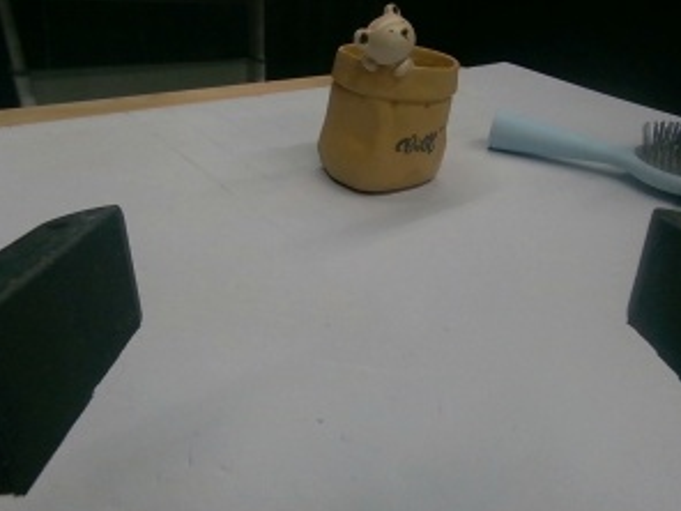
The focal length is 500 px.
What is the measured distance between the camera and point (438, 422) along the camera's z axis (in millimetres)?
172

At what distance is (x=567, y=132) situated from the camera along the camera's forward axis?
38.2cm

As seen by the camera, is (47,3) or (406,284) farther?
(47,3)

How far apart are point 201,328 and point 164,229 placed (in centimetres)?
8.0

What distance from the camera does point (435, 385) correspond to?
0.610ft

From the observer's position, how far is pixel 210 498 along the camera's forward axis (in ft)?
0.469

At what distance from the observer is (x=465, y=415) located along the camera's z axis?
175 mm

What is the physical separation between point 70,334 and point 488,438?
5.54 inches

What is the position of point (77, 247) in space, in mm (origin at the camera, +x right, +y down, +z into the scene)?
(-37, -1, 71)

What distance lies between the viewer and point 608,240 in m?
0.294

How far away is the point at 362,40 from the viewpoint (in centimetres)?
26.7

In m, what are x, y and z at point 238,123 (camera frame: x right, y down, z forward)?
(-0.081, -0.106, 0.402)

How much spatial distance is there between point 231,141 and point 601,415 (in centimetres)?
29.4

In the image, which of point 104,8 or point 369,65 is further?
point 104,8

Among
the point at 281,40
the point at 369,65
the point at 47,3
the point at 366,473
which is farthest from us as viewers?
the point at 281,40

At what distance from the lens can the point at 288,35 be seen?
181.4cm

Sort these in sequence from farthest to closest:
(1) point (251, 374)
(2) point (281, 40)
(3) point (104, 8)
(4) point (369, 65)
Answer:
(2) point (281, 40) → (3) point (104, 8) → (4) point (369, 65) → (1) point (251, 374)

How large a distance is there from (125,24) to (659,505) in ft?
5.833

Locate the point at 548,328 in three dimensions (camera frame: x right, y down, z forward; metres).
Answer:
(0.094, 0.033, 0.220)

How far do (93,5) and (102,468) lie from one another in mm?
1684

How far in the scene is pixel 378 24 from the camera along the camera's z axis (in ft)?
0.865

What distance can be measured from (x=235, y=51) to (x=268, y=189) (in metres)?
1.645
